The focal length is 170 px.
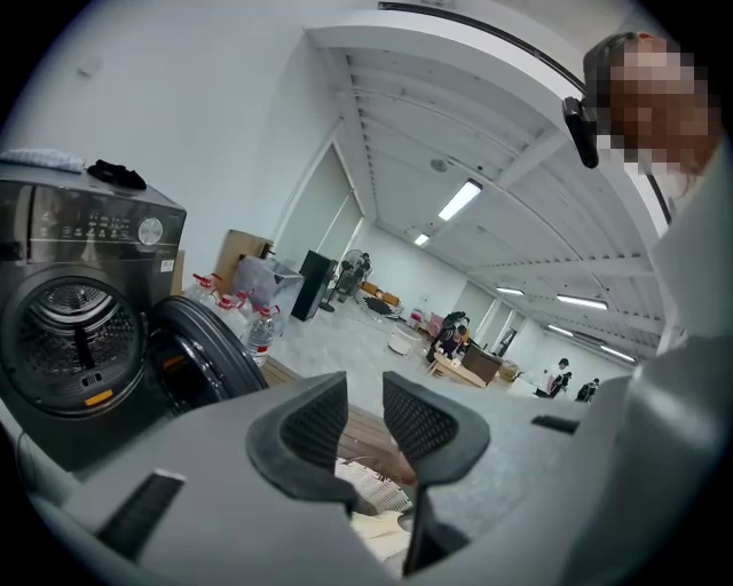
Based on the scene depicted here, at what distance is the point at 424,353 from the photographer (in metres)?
3.960

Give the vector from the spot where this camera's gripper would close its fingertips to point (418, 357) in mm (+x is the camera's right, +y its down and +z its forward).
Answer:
(1135, 1428, 3411)

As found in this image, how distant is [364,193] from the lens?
3.812m

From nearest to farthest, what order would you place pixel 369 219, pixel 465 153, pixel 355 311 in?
pixel 465 153
pixel 355 311
pixel 369 219

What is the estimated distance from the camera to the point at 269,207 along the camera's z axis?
151.4 cm

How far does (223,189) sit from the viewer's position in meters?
0.954

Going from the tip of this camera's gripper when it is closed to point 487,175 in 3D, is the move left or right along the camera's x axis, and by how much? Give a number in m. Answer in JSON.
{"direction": "right", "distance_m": 1.482}

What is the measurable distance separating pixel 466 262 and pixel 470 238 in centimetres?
181.6

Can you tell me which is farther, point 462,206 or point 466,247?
point 466,247

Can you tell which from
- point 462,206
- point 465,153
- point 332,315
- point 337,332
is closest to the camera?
point 465,153

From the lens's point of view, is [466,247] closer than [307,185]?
No

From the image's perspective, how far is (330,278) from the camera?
2843 millimetres

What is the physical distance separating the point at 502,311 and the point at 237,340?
7.925m

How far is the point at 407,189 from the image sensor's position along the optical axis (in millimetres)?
3046

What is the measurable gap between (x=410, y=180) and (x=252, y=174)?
8.254ft

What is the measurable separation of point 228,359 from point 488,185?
2797mm

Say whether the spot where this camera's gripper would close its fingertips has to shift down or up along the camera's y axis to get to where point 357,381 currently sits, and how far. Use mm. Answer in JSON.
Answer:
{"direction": "down", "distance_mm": 1023}

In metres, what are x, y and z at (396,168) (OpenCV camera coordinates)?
(0.517, -2.026, 2.528)

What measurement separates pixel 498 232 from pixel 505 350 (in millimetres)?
5756

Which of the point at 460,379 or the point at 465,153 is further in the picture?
the point at 460,379

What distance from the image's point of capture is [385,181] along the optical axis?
312.1cm

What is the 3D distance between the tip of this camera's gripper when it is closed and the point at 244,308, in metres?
1.445

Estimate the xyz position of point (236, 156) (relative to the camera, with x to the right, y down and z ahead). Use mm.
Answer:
(-933, -966, 885)

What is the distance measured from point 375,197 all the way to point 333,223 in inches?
56.21

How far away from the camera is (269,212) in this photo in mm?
1549

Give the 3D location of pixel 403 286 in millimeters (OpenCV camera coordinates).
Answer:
(1319, -102, 5941)

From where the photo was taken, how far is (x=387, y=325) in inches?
192.06
